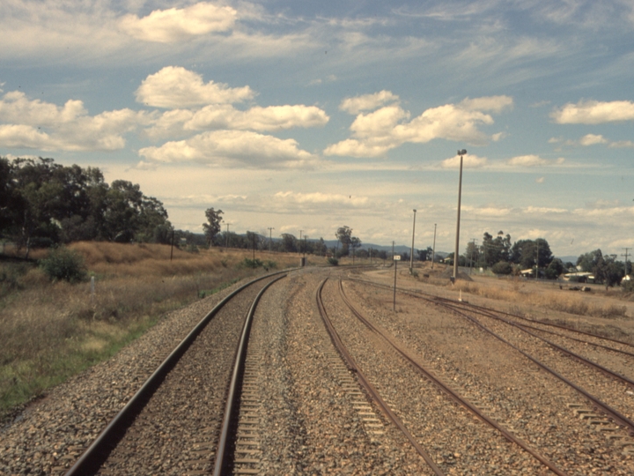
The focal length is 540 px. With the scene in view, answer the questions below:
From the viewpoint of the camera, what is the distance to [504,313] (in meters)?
25.1

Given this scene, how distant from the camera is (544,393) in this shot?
1064cm

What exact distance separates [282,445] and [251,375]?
4120 mm

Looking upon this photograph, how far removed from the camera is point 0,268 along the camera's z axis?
1300 inches

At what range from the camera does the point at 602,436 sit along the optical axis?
8.20m

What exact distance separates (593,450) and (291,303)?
19.0m

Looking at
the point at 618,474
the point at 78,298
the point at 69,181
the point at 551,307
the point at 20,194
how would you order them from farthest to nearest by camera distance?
the point at 69,181 > the point at 20,194 > the point at 551,307 > the point at 78,298 > the point at 618,474

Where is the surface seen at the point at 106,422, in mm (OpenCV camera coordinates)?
(-3074, 2704, 8047)

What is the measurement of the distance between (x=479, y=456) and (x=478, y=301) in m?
27.9

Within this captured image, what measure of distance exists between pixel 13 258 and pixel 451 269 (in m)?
43.5

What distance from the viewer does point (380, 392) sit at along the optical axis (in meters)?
10.1

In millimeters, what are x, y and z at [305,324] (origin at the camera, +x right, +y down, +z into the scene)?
(-405, 2995, 18780)

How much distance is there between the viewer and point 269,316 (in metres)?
20.9

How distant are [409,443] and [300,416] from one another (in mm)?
1895

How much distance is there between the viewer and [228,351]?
13.7 metres

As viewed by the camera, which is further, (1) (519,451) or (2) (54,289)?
(2) (54,289)

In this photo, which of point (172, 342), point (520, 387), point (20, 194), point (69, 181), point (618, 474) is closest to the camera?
point (618, 474)

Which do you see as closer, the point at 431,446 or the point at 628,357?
the point at 431,446

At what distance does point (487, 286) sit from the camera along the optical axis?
146ft

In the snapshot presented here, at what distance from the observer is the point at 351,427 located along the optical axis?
810 cm

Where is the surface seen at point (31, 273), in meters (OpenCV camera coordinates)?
(-16.95, 2.12, 32.72)

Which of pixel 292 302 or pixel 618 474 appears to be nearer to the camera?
pixel 618 474

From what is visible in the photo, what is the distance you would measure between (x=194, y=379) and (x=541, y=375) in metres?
7.66
